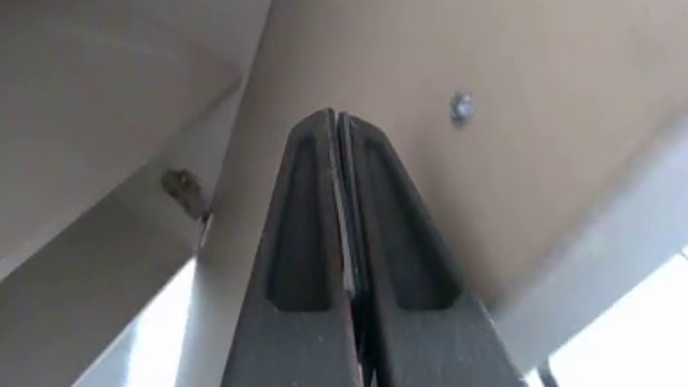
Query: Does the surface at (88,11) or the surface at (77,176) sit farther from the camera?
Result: The surface at (88,11).
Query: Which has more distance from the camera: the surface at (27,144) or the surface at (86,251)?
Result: The surface at (86,251).
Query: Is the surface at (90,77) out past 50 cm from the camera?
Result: No.
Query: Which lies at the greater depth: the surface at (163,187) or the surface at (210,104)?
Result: The surface at (163,187).
